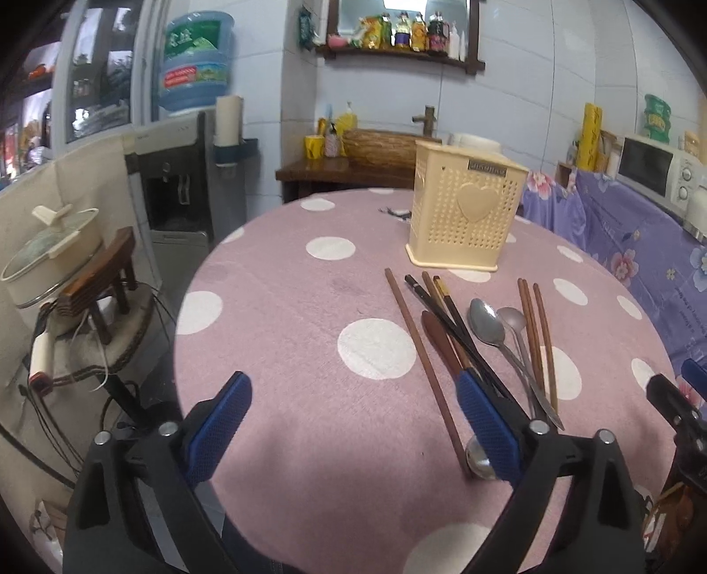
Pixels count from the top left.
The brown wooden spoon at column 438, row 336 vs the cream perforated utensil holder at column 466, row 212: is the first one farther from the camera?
No
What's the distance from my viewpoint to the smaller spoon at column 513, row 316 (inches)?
Estimated at 10.4 in.
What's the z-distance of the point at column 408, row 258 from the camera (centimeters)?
The point at column 408, row 258 sits about 36.8 cm away.
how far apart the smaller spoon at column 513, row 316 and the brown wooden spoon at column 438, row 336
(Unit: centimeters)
Around 10.6 cm.
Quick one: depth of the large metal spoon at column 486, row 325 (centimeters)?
Close to 24.3 cm.
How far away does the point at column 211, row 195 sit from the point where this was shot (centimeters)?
Its depth is about 76.1 cm.
